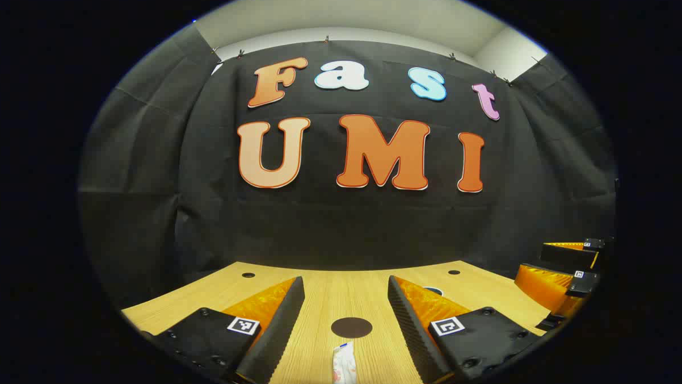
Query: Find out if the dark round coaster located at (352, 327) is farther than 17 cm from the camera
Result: yes
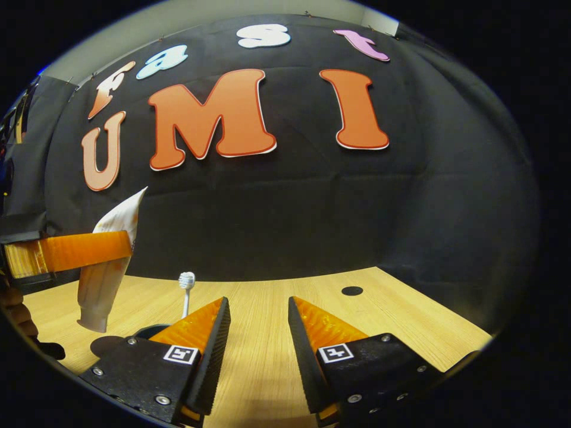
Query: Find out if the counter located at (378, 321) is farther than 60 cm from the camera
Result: no
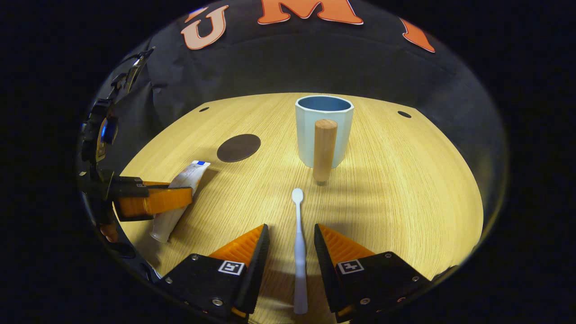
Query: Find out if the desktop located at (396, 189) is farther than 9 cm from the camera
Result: yes
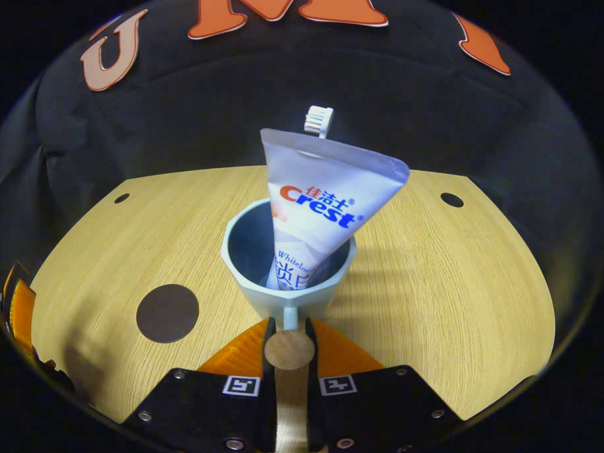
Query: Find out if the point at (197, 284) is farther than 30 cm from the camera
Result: no
